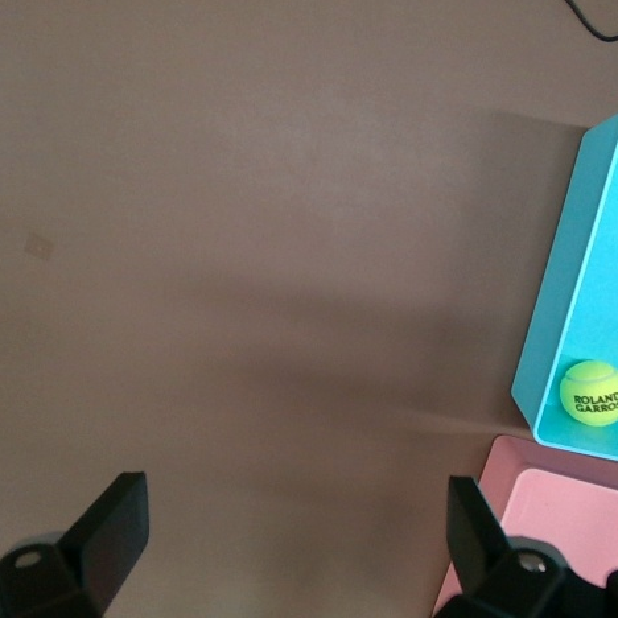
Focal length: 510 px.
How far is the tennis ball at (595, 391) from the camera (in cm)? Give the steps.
True span ≈ 6.8 cm
Edges: (595, 361), (595, 425)
Span in the image = 425 - 361 = 64 px
Distance = focal length × true span / span in the image = 510 × 6.8 / 64 = 54.2 cm
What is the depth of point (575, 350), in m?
0.573
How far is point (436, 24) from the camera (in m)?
0.514
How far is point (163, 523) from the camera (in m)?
0.615
